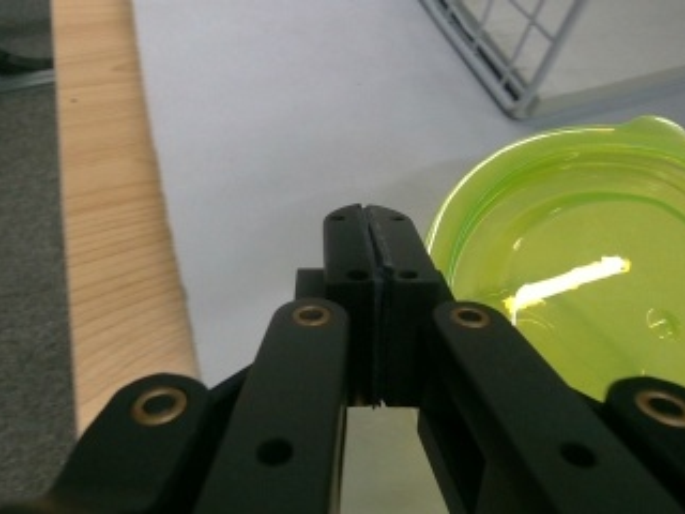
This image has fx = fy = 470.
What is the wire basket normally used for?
Holding or storing things

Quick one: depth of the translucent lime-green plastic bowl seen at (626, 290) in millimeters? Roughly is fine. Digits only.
164

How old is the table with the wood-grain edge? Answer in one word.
Unknown

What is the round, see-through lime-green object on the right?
It is a plastic bowl.

